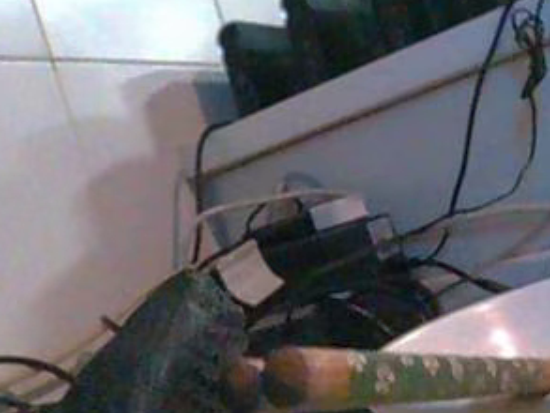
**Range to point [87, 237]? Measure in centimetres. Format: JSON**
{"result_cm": 67.9}

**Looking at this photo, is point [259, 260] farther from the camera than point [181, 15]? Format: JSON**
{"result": false}

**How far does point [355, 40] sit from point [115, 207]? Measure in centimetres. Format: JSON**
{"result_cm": 29.1}

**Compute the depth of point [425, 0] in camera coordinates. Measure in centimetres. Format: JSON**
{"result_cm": 72.9}

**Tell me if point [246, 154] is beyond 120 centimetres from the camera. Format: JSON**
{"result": false}

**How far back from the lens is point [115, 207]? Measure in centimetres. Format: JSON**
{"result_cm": 71.2}

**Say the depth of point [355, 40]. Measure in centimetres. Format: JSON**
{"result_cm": 78.2}

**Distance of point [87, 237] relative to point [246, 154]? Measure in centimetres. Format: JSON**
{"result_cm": 17.1}

